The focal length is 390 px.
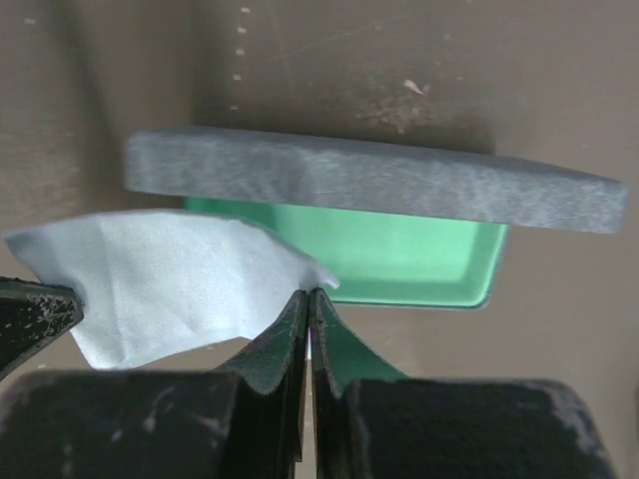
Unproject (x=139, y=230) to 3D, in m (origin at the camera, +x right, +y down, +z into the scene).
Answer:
(-0.069, -0.005, 0.150)

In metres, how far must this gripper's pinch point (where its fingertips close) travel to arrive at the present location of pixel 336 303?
0.07

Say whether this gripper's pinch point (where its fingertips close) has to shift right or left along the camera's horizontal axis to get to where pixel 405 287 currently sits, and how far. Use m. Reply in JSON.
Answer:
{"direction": "right", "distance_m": 0.052}

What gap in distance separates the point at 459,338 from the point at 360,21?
0.605 ft

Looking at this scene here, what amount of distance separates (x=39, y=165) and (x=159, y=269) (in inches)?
3.67

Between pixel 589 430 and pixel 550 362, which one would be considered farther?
pixel 550 362

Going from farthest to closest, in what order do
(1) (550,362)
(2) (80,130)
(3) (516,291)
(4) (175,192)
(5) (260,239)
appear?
(1) (550,362) → (3) (516,291) → (2) (80,130) → (5) (260,239) → (4) (175,192)

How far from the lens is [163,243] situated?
6.04 inches

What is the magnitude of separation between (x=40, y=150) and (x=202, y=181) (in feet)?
0.41

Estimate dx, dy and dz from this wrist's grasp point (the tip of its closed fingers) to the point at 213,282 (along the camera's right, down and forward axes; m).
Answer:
(-0.040, -0.004, 0.011)

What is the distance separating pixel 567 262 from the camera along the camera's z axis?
226 mm

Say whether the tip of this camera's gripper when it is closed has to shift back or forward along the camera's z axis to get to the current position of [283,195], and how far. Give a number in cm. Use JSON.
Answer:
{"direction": "back", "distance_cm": 3.2}

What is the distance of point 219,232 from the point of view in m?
0.15

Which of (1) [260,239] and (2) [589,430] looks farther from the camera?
(1) [260,239]

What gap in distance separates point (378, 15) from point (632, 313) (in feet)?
0.77

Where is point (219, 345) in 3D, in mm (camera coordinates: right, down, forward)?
(-59, 61, 230)

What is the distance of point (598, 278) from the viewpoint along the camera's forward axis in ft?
0.76

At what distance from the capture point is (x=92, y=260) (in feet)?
0.48

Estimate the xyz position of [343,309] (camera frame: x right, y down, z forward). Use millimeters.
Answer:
(14, 39, 228)

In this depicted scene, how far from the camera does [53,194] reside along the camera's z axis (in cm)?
19.4

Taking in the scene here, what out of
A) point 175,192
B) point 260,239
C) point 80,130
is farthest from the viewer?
point 80,130

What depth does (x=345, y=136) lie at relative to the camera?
19.3 cm

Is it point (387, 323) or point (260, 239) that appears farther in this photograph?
point (387, 323)

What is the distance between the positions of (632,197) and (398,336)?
152 mm

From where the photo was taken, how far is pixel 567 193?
12.3cm

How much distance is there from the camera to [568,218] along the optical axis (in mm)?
126

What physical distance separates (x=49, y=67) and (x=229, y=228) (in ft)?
0.38
